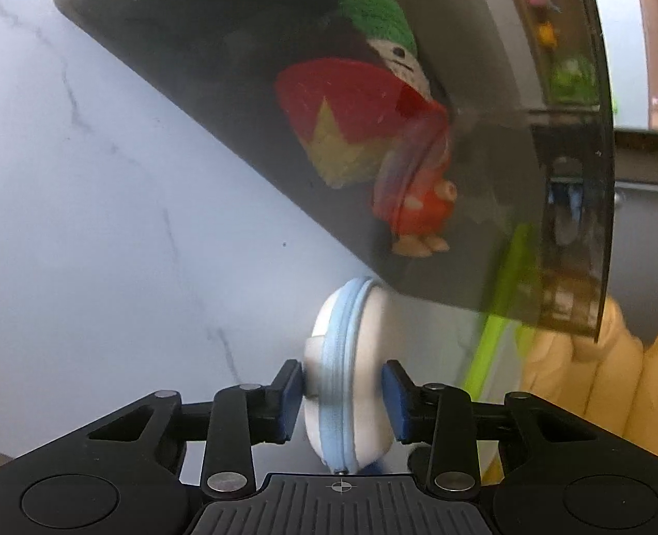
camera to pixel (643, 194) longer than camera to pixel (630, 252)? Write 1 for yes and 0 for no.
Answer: 0
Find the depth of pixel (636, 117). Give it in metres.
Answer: 1.43
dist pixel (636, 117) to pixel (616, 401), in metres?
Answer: 1.51
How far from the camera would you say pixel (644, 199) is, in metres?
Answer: 1.93
